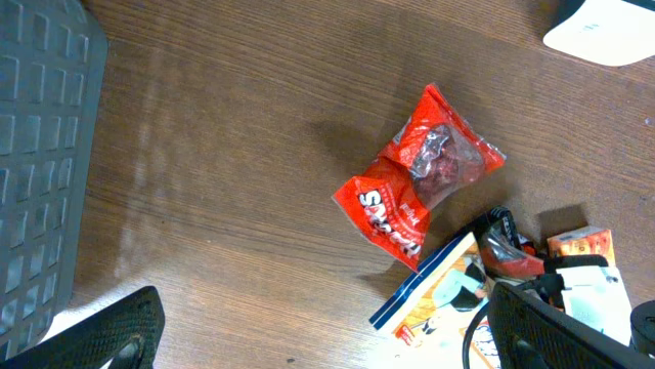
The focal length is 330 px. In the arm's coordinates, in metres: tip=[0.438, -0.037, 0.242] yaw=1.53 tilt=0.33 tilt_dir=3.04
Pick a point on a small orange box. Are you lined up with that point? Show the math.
Small orange box: at (585, 241)
Where the gripper would land: (321, 187)
Gap right in the picture ~ 0.263 m
Gap up in the picture ~ -0.048 m
Picture right, in the arm's axes = (cos(yaw), sin(yaw)) = (cos(1.53), sin(1.53)) = (0.041, 0.999)
Picture up, in the arm's axes = (-sin(yaw), cos(yaw)) = (-0.999, 0.041)
Move = gap right * picture right + gap up * picture up = 0.263 * (0.041, 0.999) + (-0.048) * (-0.999, 0.041) = (0.059, 0.261) m
Goal = tip + move = (0.438, -0.037) + (0.059, 0.261) = (0.497, 0.224) m
Length of the move = sqrt(0.059**2 + 0.261**2) = 0.268 m
Lined up (within 0.02 m)? 0.268 >= 0.02, so no
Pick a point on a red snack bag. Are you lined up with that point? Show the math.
Red snack bag: at (437, 157)
Where the gripper would land: (321, 187)
Gap right in the picture ~ 0.107 m
Gap up in the picture ~ 0.033 m
Picture right, in the arm's axes = (cos(yaw), sin(yaw)) = (cos(1.53), sin(1.53)) = (0.041, 0.999)
Picture up, in the arm's axes = (-sin(yaw), cos(yaw)) = (-0.999, 0.041)
Move = gap right * picture right + gap up * picture up = 0.107 * (0.041, 0.999) + 0.033 * (-0.999, 0.041) = (-0.029, 0.108) m
Goal = tip + move = (0.438, -0.037) + (-0.029, 0.108) = (0.409, 0.071) m
Length of the move = sqrt((-0.029)**2 + 0.108**2) = 0.112 m
Lined up (within 0.02 m)? 0.112 >= 0.02, so no
